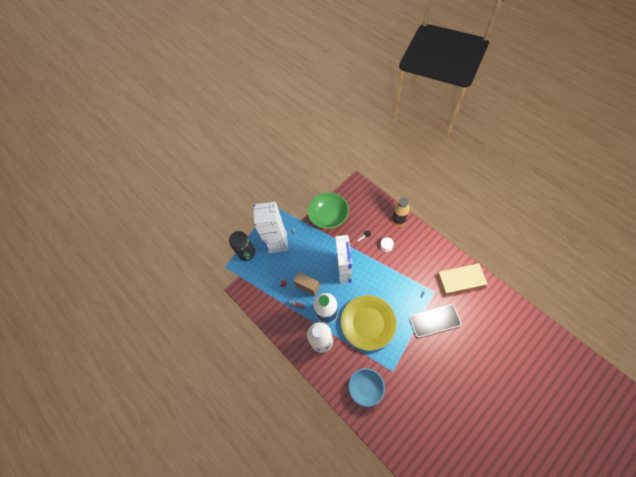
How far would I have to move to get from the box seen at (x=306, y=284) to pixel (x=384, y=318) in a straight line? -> Somewhere around 10.3 inches.
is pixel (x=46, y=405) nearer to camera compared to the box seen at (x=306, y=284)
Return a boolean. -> False
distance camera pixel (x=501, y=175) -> 94.2 inches, roughly.
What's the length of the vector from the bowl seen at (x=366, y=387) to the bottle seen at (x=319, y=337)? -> Estimated: 8.9 inches.
